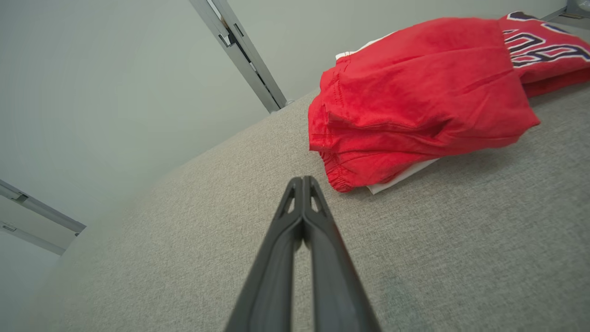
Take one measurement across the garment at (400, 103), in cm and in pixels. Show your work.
Actual size ≈ 15.0 cm
Opposite edges: (309, 131), (513, 69)
Size in pixels = √((513 - 309)² + (131 - 69)²) = 213 px
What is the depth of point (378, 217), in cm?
18.7
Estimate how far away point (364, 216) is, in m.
0.19
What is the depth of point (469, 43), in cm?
16.5
